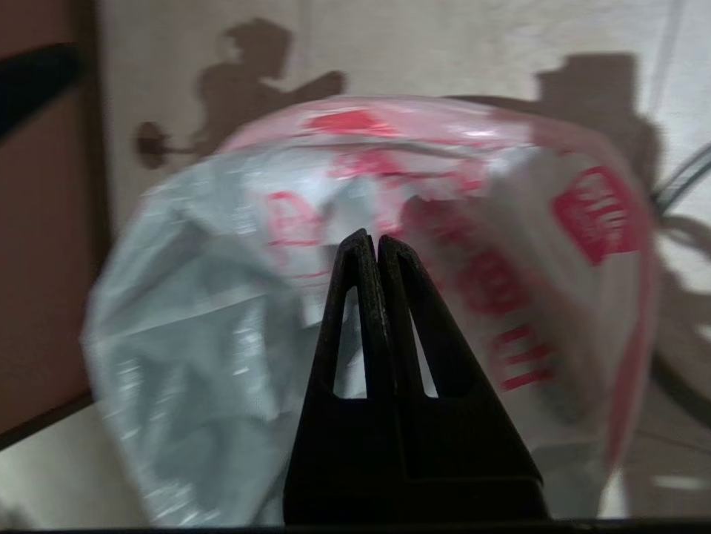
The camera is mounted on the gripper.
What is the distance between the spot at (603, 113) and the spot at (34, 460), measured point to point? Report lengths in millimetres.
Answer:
1131 millimetres.
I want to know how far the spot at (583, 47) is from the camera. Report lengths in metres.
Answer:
0.363 metres.
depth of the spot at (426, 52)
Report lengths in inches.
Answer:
16.4 inches.
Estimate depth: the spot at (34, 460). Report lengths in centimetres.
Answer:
93.6 centimetres.
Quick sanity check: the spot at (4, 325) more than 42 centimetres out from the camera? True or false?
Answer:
True.
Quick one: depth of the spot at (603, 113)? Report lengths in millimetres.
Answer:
367 millimetres.
